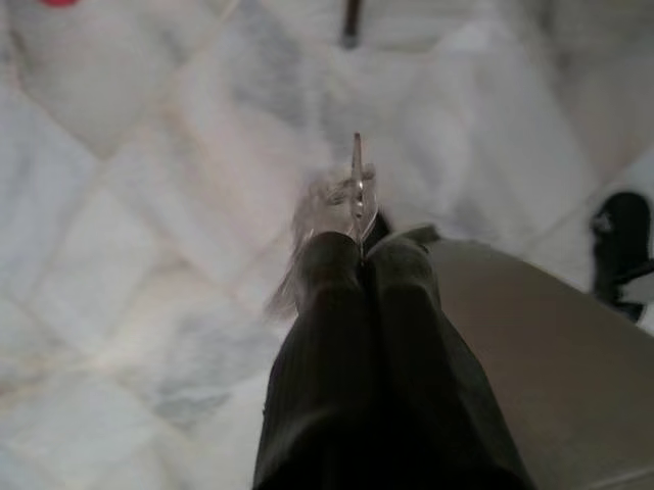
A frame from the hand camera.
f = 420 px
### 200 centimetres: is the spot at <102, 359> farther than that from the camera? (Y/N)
N

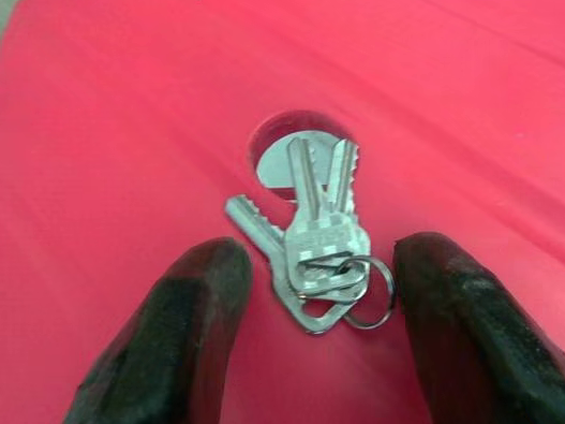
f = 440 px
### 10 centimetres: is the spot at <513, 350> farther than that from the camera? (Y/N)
N

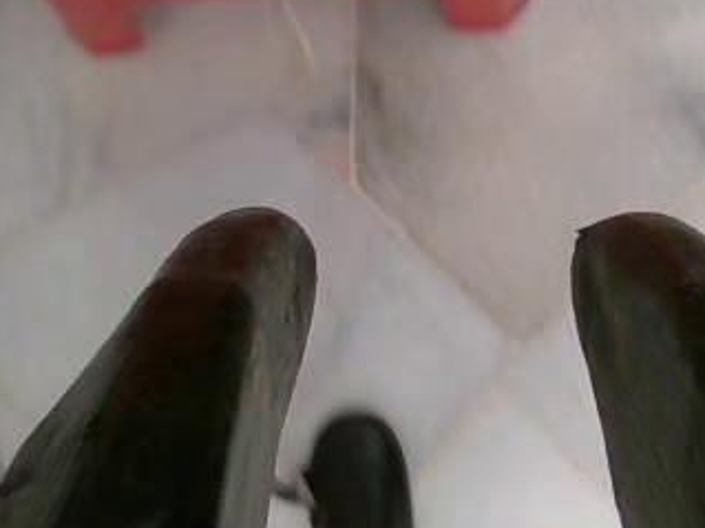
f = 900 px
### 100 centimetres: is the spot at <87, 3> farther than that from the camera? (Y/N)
N

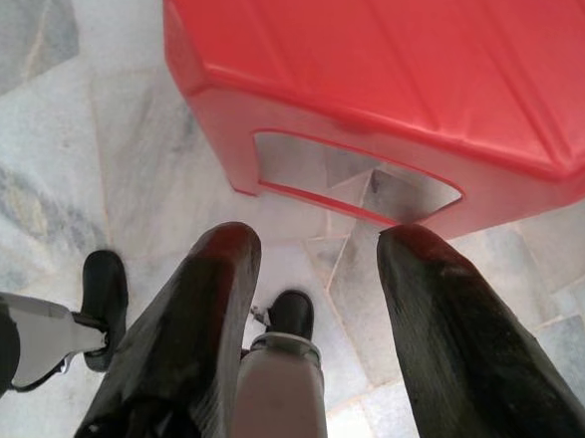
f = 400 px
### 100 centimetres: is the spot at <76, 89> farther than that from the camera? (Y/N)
N

